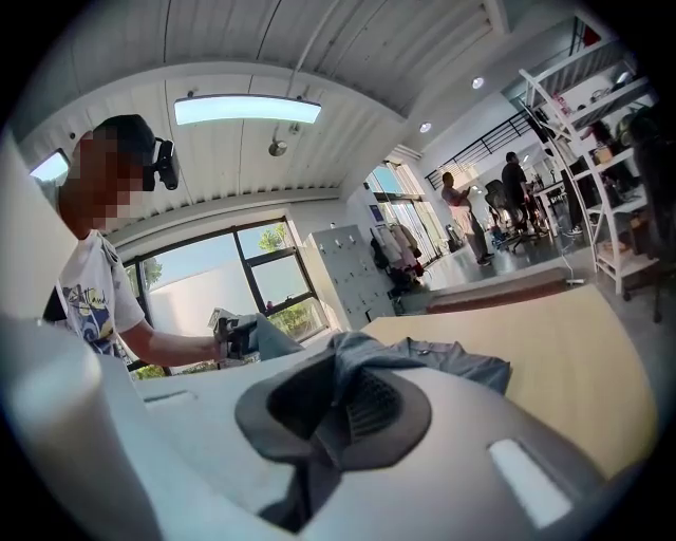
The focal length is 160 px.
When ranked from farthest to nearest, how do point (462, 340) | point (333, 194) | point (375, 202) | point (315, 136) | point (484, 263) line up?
point (375, 202), point (333, 194), point (484, 263), point (315, 136), point (462, 340)

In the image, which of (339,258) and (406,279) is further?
(406,279)

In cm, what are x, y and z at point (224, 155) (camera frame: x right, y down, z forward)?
(-132.4, -131.6, 134.8)

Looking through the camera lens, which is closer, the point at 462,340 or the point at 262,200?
the point at 462,340

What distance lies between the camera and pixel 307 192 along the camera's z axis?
277.3 centimetres

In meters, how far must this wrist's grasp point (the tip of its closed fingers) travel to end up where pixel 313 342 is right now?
2.37

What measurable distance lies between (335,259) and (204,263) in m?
2.03

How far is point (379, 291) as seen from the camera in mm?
2544

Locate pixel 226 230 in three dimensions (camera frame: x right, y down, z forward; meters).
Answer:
(-1.864, -0.654, 2.255)

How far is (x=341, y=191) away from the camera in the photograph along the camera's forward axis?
3204 mm

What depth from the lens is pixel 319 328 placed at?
8.854ft

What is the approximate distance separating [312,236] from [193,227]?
175.2cm

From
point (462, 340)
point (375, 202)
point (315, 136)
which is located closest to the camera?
point (462, 340)

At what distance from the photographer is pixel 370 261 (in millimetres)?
2618

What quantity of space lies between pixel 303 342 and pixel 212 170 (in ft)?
8.90

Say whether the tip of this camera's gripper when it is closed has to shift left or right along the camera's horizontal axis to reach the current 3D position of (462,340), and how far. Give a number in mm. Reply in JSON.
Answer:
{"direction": "right", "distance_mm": 373}

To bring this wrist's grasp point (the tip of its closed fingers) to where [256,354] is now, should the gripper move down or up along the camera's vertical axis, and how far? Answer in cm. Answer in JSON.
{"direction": "down", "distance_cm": 18.1}

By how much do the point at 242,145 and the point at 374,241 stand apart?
266.0 cm

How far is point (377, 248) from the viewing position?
10.232ft

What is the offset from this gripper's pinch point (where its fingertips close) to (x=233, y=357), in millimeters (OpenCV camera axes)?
(-276, 180, 242)

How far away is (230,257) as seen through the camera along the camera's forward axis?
87.84 inches

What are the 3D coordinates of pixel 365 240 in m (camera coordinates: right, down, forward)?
(0.543, -0.634, 3.279)

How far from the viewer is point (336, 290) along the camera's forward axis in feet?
7.07

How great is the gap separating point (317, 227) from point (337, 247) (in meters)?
0.72

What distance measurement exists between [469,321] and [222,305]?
106.76 inches

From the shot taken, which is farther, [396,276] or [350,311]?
[396,276]

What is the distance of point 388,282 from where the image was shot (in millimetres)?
3184
